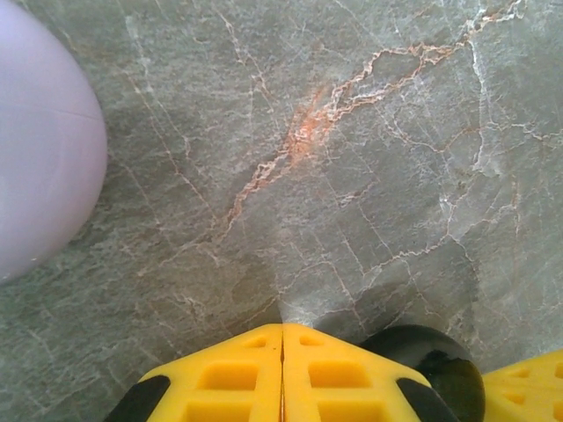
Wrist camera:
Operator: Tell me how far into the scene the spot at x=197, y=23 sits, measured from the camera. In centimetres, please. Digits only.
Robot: 7.5
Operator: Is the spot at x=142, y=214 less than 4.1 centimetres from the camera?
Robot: No
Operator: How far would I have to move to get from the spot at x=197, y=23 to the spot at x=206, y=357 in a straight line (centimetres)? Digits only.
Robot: 7.1
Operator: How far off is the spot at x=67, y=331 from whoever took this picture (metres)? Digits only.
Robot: 0.074
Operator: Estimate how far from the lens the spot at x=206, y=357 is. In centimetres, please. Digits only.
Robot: 7.1
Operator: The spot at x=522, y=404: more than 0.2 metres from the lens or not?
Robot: No
